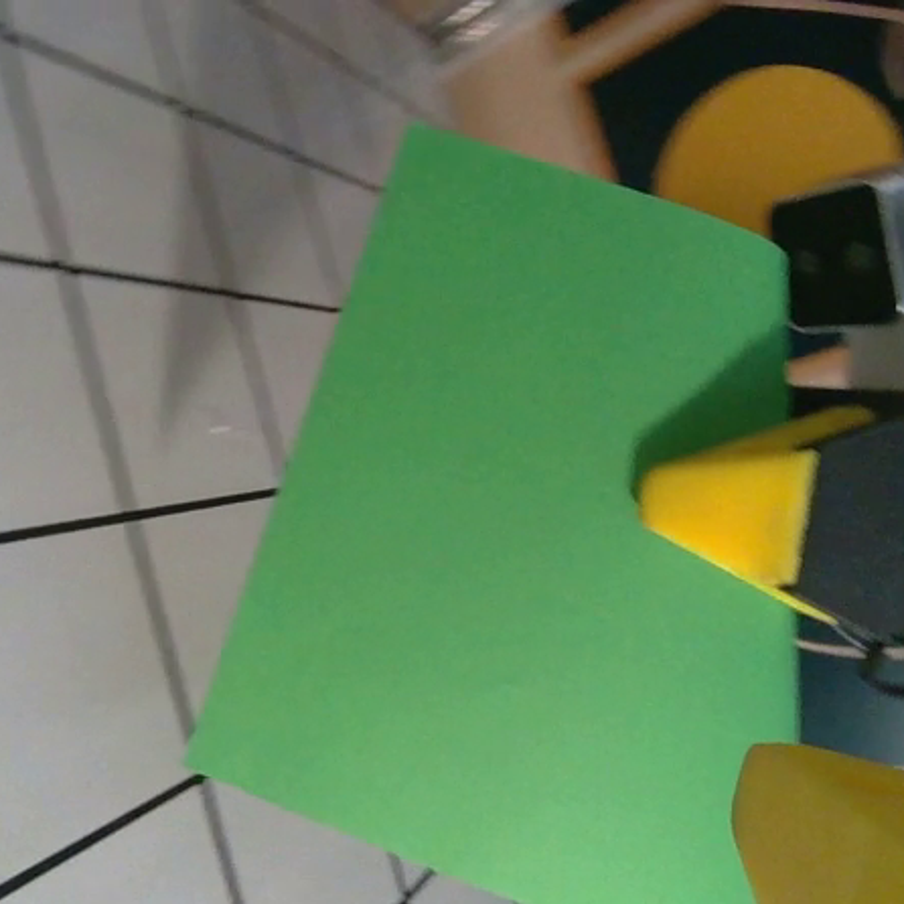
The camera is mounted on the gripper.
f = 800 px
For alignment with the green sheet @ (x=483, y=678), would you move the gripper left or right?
Right.

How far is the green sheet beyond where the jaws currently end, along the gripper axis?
3.7 in.

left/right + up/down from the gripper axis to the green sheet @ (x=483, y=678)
1.3 in right, 2.4 in down.

